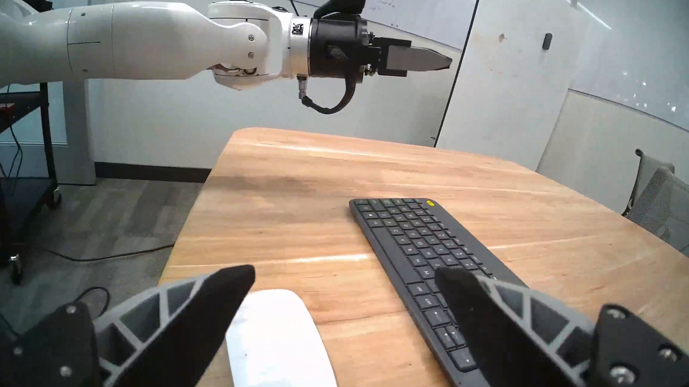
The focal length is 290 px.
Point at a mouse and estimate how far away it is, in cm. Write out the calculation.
Pixel: (281, 366)
Endpoints: (232, 378), (327, 353)
Size in pixels = √((327 - 232)² + (378 - 353)²) = 98 px
Physical size ≈ 5.8 cm
Depth = focal length × physical size / size in pixels = 290 × 5.8 / 98 = 17.2 cm
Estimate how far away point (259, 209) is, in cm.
34.4
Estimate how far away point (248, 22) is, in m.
0.311
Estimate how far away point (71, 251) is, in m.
1.075
